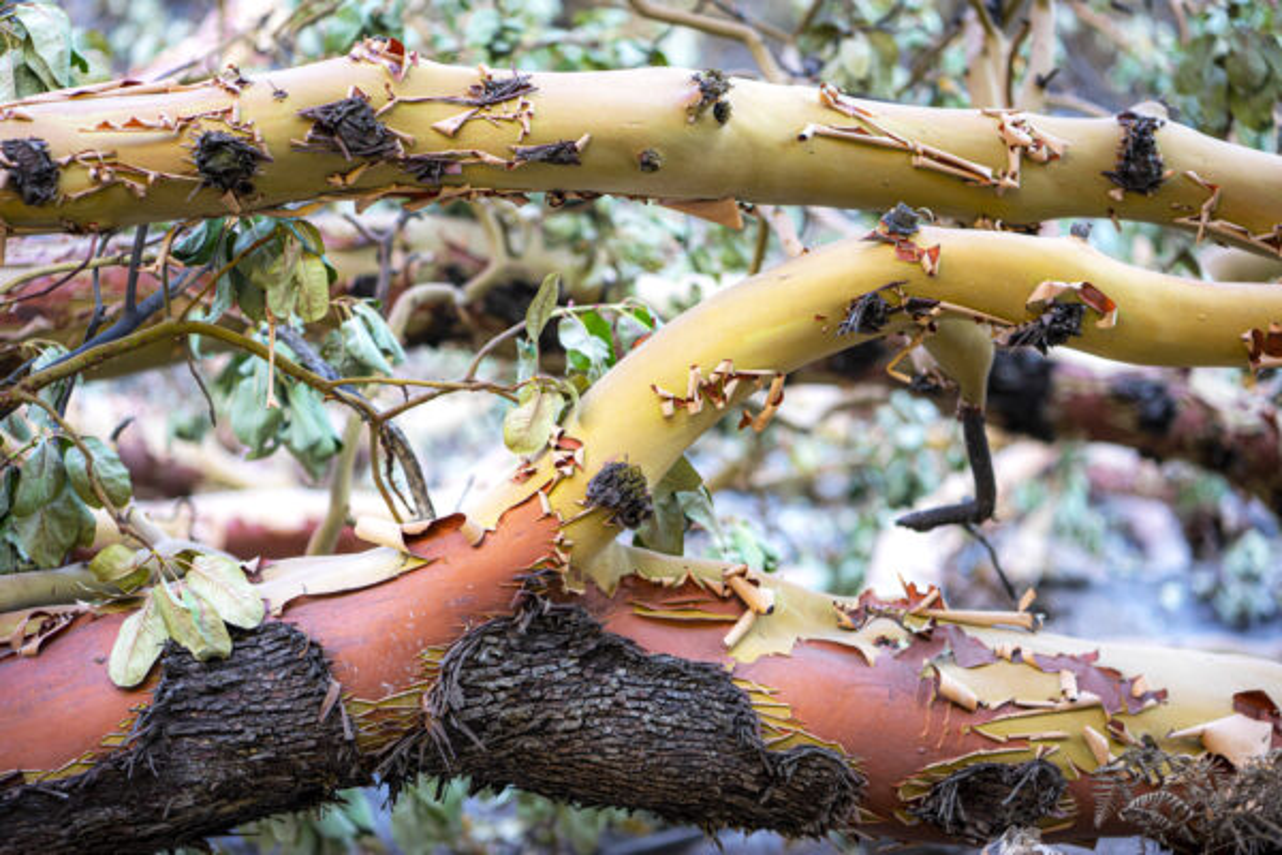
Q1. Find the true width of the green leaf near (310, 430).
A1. approx. 0.05 metres

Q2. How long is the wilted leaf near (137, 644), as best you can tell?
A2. approx. 0.08 metres

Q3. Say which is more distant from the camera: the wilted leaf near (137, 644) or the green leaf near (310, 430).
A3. the green leaf

